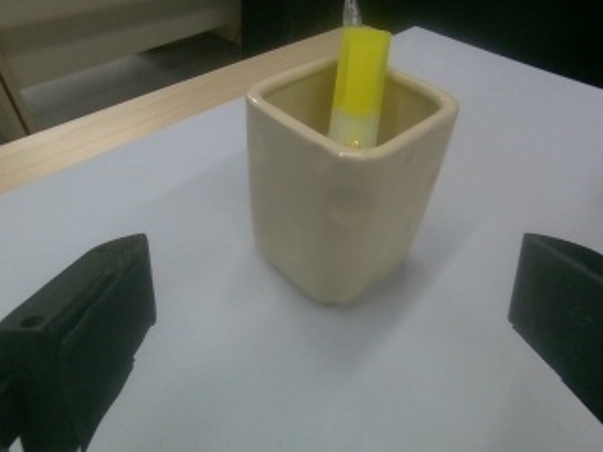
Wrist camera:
<question>Looking at this photo, what's the depth of the spot at pixel <406, 411>, in cm? Format: JSON</question>
<answer>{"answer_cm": 19.8}</answer>
<question>Looking at this photo, what's the depth of the spot at pixel <455, 407>, in cm? Format: JSON</question>
<answer>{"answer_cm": 20.1}</answer>
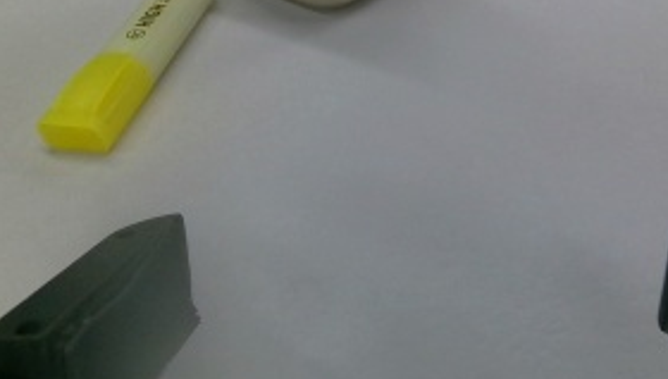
<question>Looking at this photo, what's the depth of the spot at pixel <156, 196>, in cm? Format: JSON</question>
<answer>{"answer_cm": 17.2}</answer>
<question>Looking at this photo, what's the depth of the spot at pixel <597, 156>, in cm? Format: JSON</question>
<answer>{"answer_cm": 17.6}</answer>
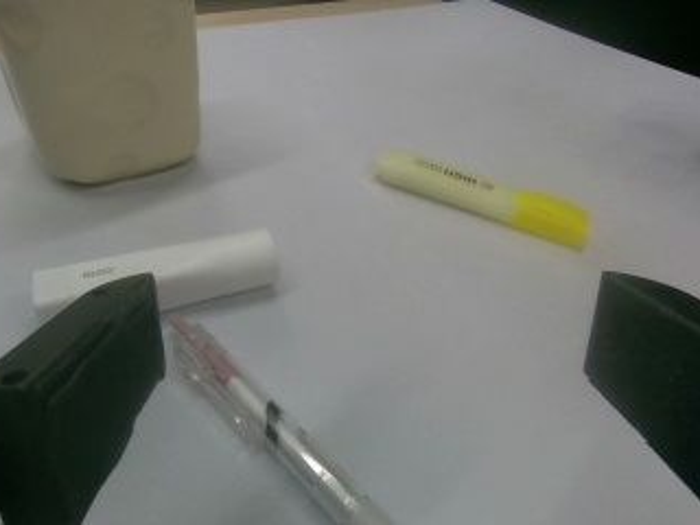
<question>Looking at this photo, what's the depth of the spot at pixel <635, 167>, in cm? Format: JSON</question>
<answer>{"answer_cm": 34.4}</answer>
<question>Looking at this photo, what's the depth of the spot at pixel <692, 213>, in cm? Format: JSON</question>
<answer>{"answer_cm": 31.1}</answer>
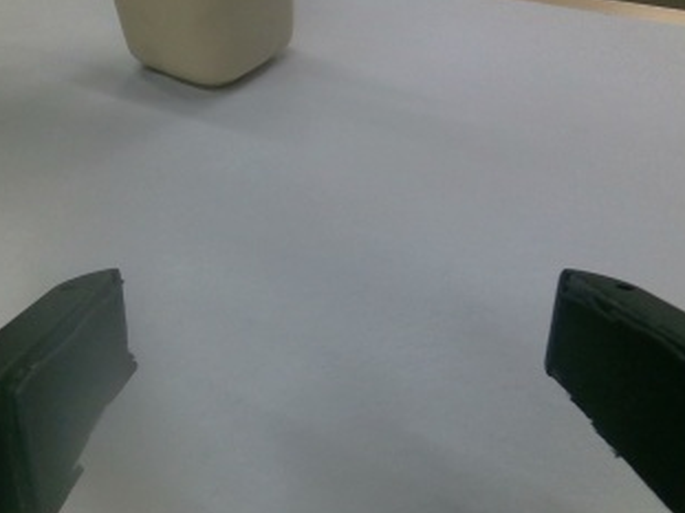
<question>Looking at this photo, what's the depth of the spot at pixel <657, 432>, in cm? Format: JSON</question>
<answer>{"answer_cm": 7.5}</answer>
<question>Looking at this photo, what's the depth of the spot at pixel <124, 115>, in cm? Format: JSON</question>
<answer>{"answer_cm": 23.8}</answer>
